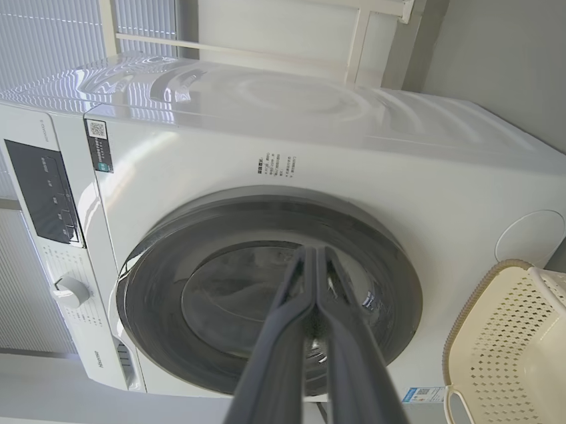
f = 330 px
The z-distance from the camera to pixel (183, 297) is 52.4cm.
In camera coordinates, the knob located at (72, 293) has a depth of 52.1cm.
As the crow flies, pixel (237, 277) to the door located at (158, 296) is 11.9cm.
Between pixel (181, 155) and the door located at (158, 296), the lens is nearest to pixel (181, 155).
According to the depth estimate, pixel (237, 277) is 53.3cm from the camera.
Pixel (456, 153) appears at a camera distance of 41.4cm.
